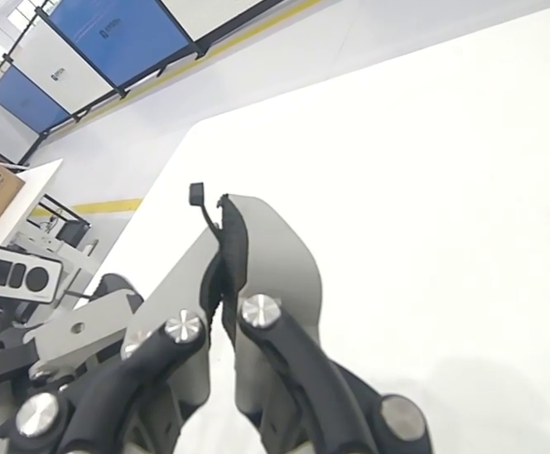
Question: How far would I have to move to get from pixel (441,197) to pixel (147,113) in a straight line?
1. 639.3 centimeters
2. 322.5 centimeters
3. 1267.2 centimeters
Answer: 2

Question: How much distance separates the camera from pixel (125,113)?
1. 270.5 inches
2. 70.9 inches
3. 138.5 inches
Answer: 3

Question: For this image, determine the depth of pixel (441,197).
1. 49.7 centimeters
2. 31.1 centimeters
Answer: 2

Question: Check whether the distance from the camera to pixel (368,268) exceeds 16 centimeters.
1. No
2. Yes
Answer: 2

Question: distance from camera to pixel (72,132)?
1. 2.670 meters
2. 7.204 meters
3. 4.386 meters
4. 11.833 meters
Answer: 3

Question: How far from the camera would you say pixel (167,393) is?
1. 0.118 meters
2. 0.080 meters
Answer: 2

